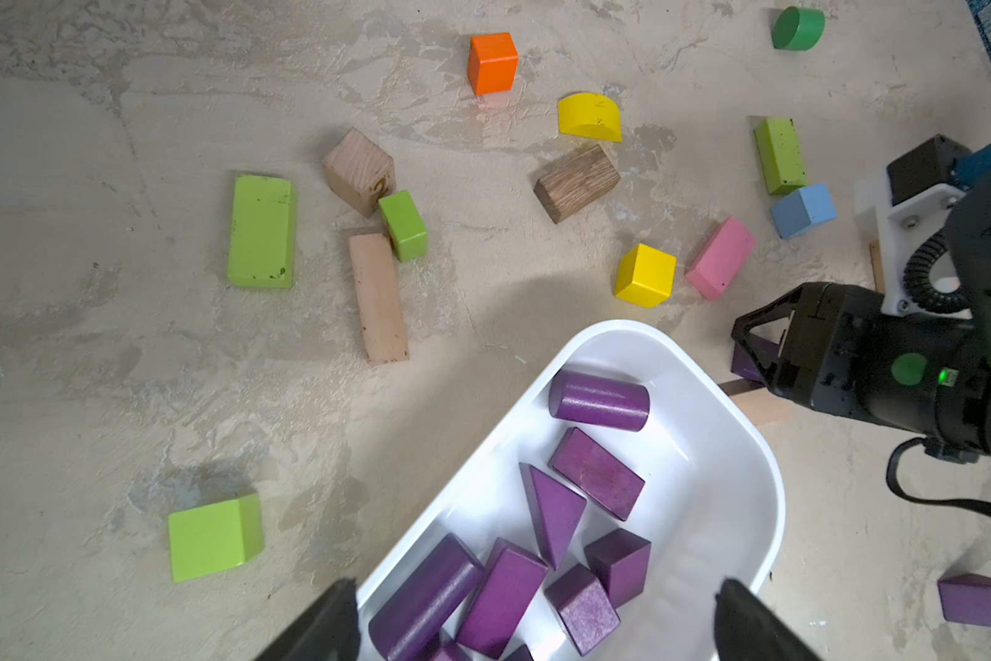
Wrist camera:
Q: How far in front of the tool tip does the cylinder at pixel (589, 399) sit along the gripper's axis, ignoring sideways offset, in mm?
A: Approx. 155 mm
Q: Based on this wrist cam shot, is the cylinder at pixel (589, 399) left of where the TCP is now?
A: No
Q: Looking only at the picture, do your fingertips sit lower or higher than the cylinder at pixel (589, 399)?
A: Lower
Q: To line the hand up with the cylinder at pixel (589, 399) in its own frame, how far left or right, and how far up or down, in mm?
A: 31 mm to the right / 47 mm down
